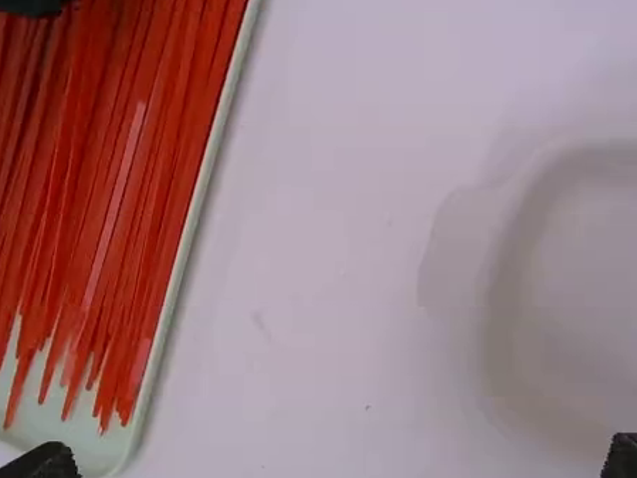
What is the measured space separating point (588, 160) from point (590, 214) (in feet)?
0.084

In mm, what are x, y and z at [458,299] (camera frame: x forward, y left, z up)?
(230, -59, -26)

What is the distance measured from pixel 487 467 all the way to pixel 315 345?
104 millimetres

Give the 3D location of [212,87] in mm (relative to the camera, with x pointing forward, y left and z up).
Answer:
(317, 59, 85)

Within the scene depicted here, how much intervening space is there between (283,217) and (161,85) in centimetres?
10.7

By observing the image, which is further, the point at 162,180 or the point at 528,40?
the point at 162,180

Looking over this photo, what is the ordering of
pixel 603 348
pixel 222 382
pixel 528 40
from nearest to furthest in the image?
pixel 603 348, pixel 528 40, pixel 222 382

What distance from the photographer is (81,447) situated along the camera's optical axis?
33.2 cm

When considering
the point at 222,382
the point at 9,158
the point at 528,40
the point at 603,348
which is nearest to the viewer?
the point at 603,348

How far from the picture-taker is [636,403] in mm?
240

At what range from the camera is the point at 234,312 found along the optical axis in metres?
0.310

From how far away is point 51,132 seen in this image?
1.158ft

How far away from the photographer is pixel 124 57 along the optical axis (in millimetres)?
339

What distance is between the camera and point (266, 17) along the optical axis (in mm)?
321

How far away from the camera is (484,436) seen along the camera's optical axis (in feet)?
0.855

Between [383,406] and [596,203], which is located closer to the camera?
[596,203]

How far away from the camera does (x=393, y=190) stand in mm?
287

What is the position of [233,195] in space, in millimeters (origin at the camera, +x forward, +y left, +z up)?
(317, 48, 24)

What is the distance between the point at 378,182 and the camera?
290 millimetres

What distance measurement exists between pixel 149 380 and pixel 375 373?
0.430 ft

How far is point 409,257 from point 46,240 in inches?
8.87

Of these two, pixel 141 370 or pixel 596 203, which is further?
pixel 141 370

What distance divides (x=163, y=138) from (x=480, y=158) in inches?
6.93
